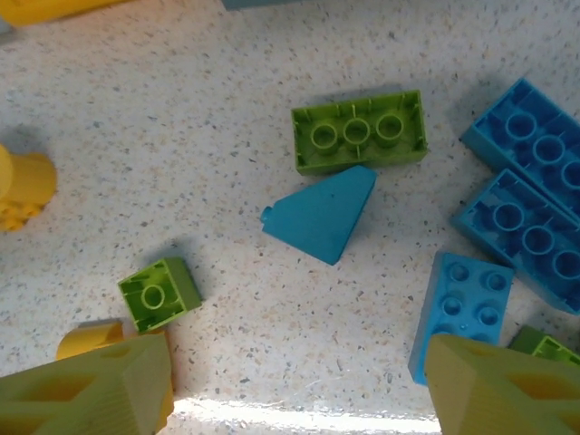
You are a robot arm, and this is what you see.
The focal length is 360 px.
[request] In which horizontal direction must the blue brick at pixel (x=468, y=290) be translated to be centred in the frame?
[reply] left
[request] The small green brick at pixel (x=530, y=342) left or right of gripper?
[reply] right
